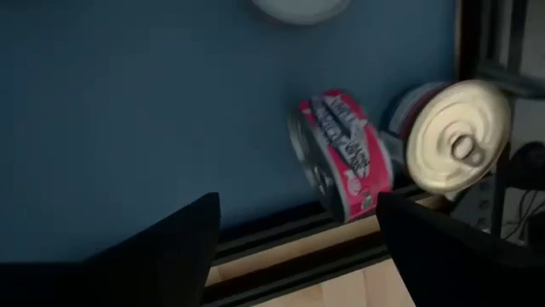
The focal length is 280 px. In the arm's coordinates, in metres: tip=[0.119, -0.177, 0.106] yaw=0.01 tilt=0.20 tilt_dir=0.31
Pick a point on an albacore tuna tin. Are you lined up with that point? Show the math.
Albacore tuna tin: pixel (341, 153)
Where the gripper would land: (260, 134)
Gap right in the image ≈ 0.033 m
Gap up in the image ≈ 0.007 m (measured parallel to the ground, though from here the point appears below the landing spot)
Image right, in the arm's axes = (cos(yaw), sin(yaw)) = (cos(0.01), sin(0.01)) = (1.000, 0.010)
Image up, in the arm's axes = (-sin(yaw), cos(yaw)) = (-0.010, 1.000)
Move = gap right × image right + gap up × image up = 0.033 × (1.000, 0.010) + 0.007 × (-0.010, 1.000) = (0.033, 0.007) m
Goal = tip + move = (0.119, -0.177) + (0.033, 0.007) = (0.152, -0.170) m
Length of the move = √(0.033² + 0.007²) = 0.034 m
Lined up (within 0.02 m)? 0.034 ≥ 0.02, so no
